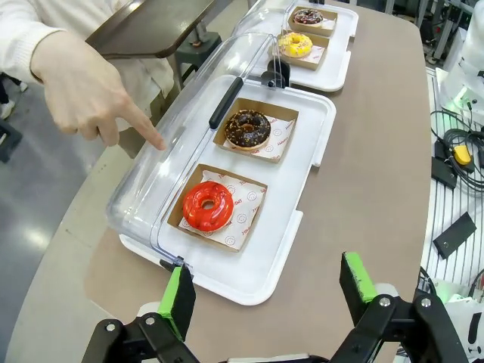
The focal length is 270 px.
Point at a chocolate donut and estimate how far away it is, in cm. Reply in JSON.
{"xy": [247, 128], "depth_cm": 55.3}
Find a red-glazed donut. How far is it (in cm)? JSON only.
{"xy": [204, 219], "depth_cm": 45.4}
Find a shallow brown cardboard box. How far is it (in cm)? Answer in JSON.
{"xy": [175, 217], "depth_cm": 48.0}
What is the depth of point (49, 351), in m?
1.126
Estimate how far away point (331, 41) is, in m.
0.698
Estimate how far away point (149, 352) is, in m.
0.090
